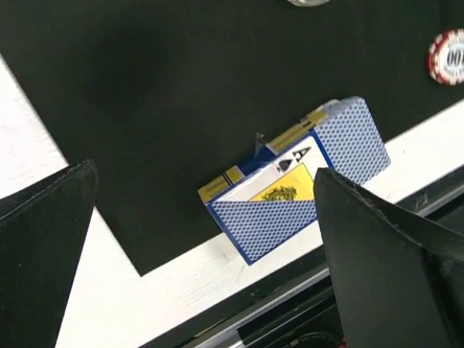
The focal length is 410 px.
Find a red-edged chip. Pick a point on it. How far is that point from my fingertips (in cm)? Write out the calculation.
Where the fingertips would meet: pixel (203, 175), depth ≈ 14.9 cm
Red-edged chip: pixel (453, 60), depth ≈ 31.1 cm
Forward = object depth - fingertip depth = 31.1 - 14.9 = 16.2 cm
Right of the fingertips ≈ 18.5 cm
Down from the fingertips ≈ -6.9 cm
Total distance = sqrt(forward^2 + right^2 + down^2) = sqrt(16.2^2 + 18.5^2 + (-6.9)^2) = 25.5 cm
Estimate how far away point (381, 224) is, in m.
0.091
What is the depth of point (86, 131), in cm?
26.1
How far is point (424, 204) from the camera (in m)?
0.358
